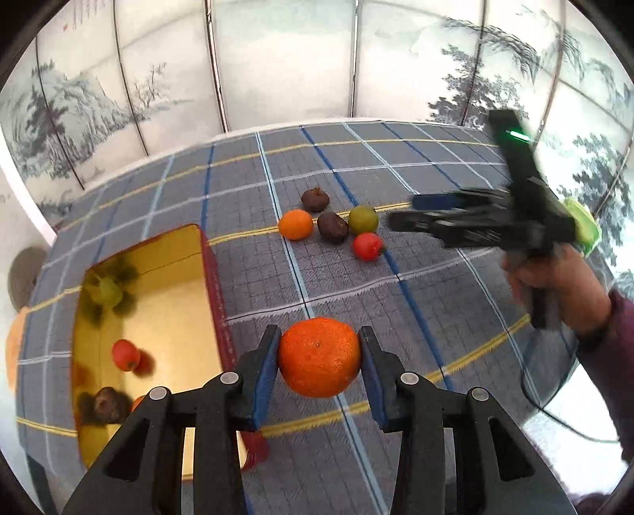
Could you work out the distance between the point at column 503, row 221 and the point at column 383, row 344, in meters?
0.147 meters
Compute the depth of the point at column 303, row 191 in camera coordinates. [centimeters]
34.3 centimeters
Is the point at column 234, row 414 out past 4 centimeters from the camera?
Yes
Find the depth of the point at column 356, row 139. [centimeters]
46.1 centimeters
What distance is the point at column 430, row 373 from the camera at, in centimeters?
19.0 centimeters
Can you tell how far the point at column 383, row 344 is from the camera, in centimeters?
20.9 centimeters
